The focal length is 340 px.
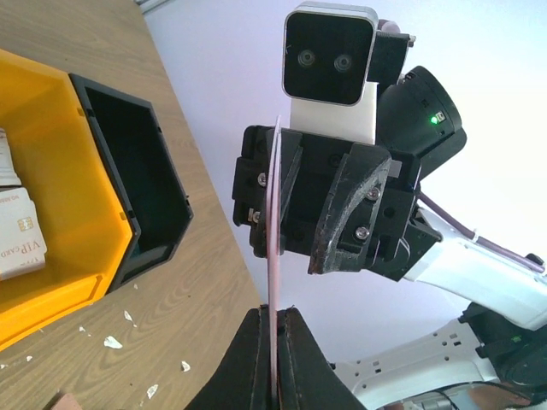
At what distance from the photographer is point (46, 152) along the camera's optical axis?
0.264m

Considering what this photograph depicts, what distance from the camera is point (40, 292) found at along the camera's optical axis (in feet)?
0.729

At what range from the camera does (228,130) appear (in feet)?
2.393

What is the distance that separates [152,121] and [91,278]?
193 mm

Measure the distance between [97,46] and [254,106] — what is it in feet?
1.053

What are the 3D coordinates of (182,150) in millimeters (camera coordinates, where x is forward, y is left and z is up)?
(619, 166, 107)

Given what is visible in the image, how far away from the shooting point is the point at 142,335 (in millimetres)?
355

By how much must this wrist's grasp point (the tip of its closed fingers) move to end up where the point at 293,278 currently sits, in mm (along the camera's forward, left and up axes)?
(680, -48, -126)

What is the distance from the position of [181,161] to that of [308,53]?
471 millimetres

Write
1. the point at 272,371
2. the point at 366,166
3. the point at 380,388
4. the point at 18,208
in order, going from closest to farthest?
1. the point at 272,371
2. the point at 366,166
3. the point at 18,208
4. the point at 380,388

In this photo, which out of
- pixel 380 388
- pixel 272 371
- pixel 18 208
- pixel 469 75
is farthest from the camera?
pixel 469 75

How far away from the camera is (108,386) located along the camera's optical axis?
0.291 metres

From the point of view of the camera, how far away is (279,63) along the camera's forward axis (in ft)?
2.257

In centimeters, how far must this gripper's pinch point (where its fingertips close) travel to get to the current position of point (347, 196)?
6.0

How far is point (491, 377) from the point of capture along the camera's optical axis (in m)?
0.383

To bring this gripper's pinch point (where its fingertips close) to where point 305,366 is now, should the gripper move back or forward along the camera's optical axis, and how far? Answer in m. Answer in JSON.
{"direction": "back", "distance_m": 0.034}

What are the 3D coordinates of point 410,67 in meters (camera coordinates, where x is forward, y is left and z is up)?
(0.635, -0.264, 0.269)

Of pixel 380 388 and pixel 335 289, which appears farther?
pixel 335 289

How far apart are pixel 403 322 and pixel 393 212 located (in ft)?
2.164

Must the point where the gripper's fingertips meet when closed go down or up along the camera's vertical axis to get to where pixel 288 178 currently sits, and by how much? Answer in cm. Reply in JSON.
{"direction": "up", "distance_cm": 4.7}

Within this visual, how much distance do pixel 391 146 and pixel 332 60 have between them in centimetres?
10.1

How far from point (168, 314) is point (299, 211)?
0.978ft

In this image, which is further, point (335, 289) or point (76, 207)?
point (335, 289)

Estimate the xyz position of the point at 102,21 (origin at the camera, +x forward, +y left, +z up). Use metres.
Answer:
(0.504, 0.257, 0.284)

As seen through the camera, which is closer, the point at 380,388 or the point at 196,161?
the point at 380,388

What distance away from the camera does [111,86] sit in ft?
1.524

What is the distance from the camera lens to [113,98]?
1.041 ft
